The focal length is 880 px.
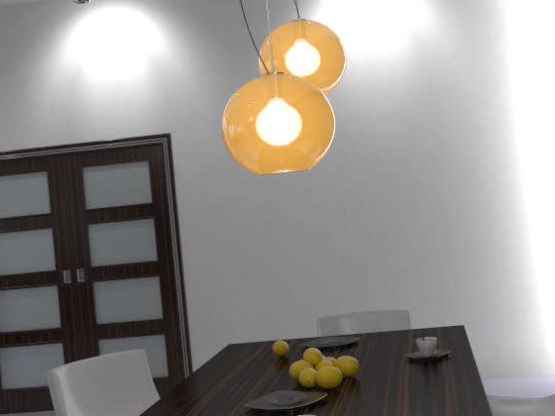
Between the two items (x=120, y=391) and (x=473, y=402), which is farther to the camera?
(x=120, y=391)

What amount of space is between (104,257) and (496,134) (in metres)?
3.15

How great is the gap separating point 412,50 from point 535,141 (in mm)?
1131

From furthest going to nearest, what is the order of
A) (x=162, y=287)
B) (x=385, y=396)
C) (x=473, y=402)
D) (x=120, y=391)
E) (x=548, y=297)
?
(x=162, y=287)
(x=548, y=297)
(x=120, y=391)
(x=385, y=396)
(x=473, y=402)

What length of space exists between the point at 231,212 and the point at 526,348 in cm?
242

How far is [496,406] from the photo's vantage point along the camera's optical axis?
3687mm

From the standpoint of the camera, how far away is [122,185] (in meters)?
6.92

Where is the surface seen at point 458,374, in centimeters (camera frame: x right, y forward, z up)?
(62, 302, -57)

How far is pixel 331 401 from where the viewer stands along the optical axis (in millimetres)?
2826

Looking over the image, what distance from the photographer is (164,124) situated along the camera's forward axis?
6816 millimetres

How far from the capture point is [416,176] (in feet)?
21.4

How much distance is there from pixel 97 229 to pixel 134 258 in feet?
1.21

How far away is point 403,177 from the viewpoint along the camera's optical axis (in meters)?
6.53

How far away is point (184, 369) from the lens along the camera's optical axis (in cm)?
681

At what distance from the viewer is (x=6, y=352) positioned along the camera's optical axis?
7.09 m

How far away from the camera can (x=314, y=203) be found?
6.64 meters

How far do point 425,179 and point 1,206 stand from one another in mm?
3342

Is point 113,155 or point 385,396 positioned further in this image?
point 113,155

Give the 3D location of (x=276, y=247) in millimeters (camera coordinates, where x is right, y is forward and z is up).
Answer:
(-9, 6692, -296)

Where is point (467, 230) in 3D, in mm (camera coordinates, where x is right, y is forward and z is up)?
(1405, 6456, -165)

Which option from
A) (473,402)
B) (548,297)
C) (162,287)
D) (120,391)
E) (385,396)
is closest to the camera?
(473,402)

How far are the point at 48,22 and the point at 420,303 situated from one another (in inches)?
143

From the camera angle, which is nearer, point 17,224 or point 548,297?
point 548,297
